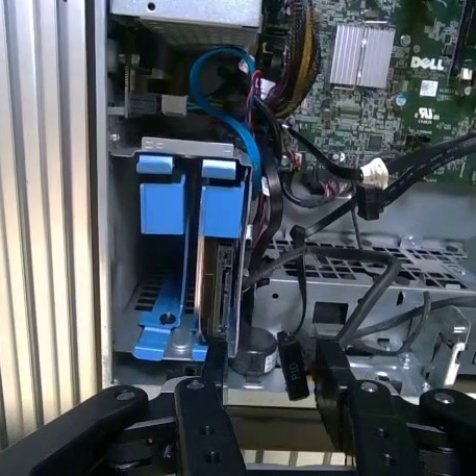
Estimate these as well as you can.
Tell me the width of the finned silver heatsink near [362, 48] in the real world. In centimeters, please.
4.2 cm

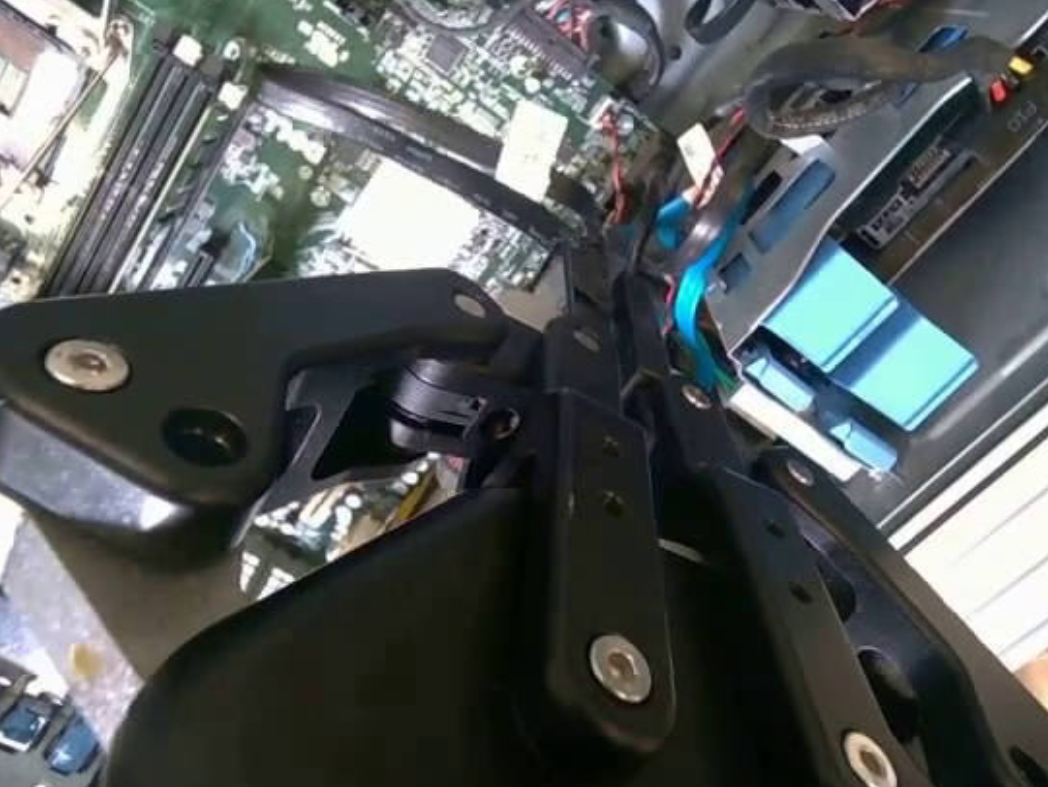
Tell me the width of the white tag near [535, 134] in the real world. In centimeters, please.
1.3 cm

